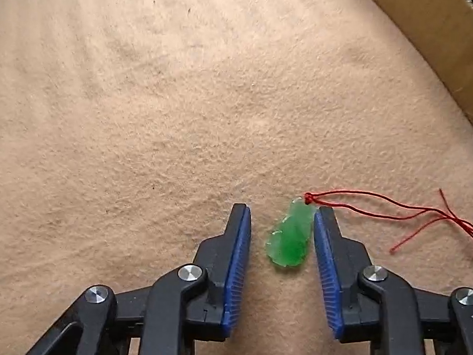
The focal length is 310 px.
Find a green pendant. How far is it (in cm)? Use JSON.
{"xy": [288, 244], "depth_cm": 12.6}
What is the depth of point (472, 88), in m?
0.171
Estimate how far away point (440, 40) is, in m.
0.176
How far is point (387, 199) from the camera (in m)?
0.146
